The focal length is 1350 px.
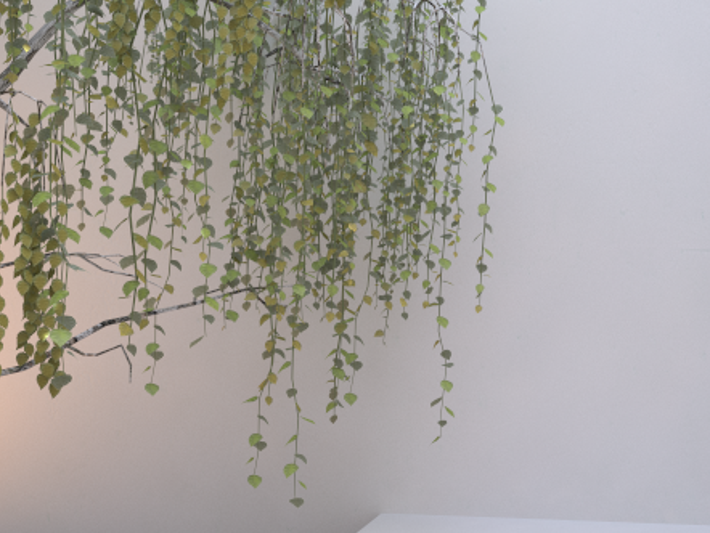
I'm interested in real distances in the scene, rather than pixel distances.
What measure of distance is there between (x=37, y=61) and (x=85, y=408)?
0.87 meters

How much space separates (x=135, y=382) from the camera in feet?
12.9

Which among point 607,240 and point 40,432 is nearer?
point 607,240

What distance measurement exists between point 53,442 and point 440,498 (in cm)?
96

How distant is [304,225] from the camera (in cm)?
289

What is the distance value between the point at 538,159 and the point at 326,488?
1.01m

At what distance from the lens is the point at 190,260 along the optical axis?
388 centimetres

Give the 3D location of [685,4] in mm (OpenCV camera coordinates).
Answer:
(791, -694, 3540)

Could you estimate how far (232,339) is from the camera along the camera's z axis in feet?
12.7

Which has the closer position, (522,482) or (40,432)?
(522,482)

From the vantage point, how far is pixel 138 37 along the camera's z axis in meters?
3.90

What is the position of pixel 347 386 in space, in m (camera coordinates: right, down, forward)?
(-0.02, 0.31, 3.79)

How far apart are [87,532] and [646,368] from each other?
146cm

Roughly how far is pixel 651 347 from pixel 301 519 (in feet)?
3.27

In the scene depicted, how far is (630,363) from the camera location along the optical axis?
11.8 ft

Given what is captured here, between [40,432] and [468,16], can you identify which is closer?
[468,16]

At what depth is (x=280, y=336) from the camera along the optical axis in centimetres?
365

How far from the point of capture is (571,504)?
3.65m

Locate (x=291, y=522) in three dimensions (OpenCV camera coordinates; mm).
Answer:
(-147, 667, 3840)

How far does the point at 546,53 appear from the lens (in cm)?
364

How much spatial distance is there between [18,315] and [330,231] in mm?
776
